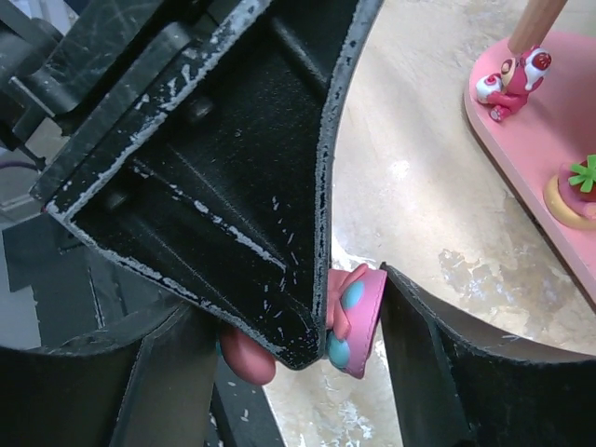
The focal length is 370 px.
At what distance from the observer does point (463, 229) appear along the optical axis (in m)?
0.323

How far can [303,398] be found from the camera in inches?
10.79

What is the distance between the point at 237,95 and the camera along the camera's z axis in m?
0.079

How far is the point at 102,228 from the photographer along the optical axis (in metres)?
0.083

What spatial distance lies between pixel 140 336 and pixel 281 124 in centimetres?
5.4

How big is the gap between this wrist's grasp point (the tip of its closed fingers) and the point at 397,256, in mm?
185

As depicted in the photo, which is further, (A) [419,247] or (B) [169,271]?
(A) [419,247]

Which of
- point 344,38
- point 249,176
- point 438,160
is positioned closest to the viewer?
point 344,38

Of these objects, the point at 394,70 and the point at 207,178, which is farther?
the point at 394,70

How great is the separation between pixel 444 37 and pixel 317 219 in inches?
16.88

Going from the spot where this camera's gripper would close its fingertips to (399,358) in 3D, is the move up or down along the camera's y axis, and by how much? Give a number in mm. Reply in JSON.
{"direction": "down", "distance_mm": 23}

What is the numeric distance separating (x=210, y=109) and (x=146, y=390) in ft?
0.196

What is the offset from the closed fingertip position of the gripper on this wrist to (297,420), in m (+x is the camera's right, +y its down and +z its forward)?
(-0.004, 0.123, 0.119)

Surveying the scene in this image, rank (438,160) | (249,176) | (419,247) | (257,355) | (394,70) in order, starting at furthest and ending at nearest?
(394,70), (438,160), (419,247), (257,355), (249,176)

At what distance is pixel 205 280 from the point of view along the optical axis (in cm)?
9.8

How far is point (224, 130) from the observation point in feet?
0.269

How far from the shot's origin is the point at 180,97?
67mm

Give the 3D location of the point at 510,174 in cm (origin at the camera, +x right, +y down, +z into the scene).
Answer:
(18.2, -4.8, 32.1)

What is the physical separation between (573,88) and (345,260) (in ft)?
0.900

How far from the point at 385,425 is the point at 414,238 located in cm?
15.1

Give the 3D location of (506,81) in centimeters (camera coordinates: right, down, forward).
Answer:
(16.9, -12.5, 30.6)

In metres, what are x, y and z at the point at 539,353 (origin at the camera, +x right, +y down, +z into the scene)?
(0.040, 0.021, 0.061)

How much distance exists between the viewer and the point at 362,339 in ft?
0.364

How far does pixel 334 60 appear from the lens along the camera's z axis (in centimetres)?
6.8

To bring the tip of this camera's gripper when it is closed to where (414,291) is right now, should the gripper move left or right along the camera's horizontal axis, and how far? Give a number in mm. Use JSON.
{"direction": "right", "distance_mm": 34}

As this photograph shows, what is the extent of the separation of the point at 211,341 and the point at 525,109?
35.2 cm
